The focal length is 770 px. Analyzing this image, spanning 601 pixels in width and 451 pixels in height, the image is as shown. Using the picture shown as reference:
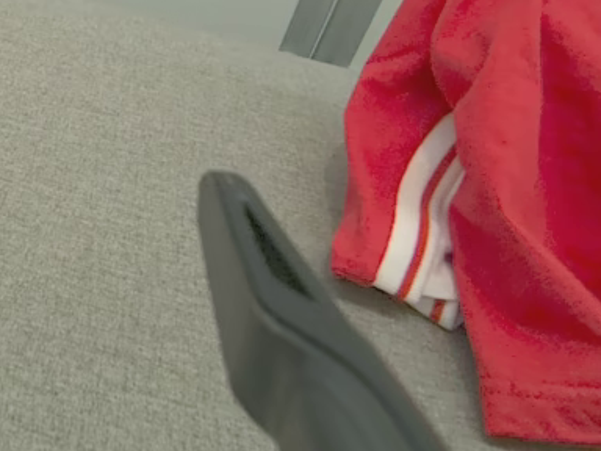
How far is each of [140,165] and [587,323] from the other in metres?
0.157

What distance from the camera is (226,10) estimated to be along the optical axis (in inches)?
30.00

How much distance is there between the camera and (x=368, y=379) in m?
0.081

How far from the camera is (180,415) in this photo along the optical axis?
0.227 m

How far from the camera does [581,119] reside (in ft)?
1.030

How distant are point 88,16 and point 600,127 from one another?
0.254m

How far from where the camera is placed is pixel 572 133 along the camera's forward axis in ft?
1.037

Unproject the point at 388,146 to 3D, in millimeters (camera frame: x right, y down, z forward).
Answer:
(31, -31, 318)

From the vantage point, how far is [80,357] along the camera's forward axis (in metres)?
0.226

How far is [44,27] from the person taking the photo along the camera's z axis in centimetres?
38.4

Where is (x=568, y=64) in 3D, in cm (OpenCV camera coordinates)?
(9.1, -5.9, 31.6)

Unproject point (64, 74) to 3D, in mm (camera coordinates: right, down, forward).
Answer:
(-106, -71, 347)

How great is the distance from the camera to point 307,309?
87mm

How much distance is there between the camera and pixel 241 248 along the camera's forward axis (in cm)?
9.4

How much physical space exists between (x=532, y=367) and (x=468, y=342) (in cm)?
1.9

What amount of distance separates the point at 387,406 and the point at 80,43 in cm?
34.1

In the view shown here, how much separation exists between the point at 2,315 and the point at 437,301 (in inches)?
5.96

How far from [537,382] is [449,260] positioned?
4.9 cm
